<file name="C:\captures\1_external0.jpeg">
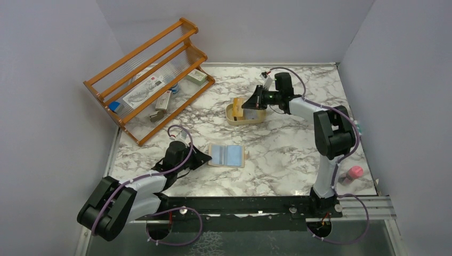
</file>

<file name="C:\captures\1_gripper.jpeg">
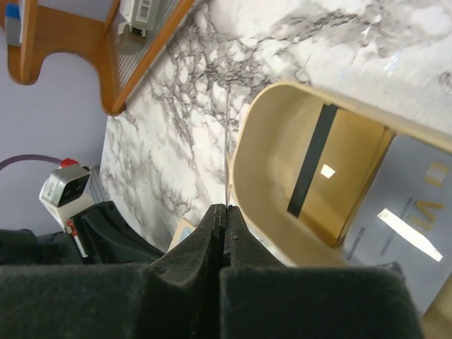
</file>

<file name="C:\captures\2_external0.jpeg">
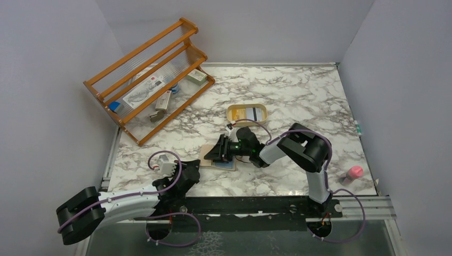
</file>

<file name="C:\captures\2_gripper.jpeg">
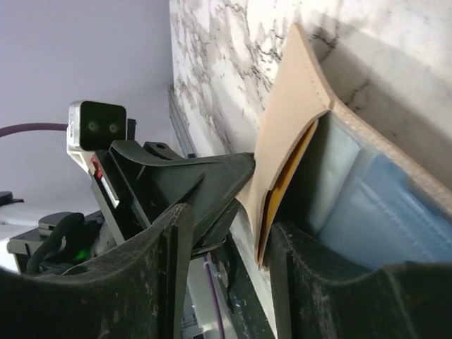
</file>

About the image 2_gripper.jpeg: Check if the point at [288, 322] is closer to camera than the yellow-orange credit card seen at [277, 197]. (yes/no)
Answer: yes
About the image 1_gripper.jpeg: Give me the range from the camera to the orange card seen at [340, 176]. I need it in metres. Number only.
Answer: 0.20
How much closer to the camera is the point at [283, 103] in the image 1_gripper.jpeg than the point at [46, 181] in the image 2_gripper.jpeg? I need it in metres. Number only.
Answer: 0.41
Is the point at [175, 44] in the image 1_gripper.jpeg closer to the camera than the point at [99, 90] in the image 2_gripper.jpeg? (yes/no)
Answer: yes
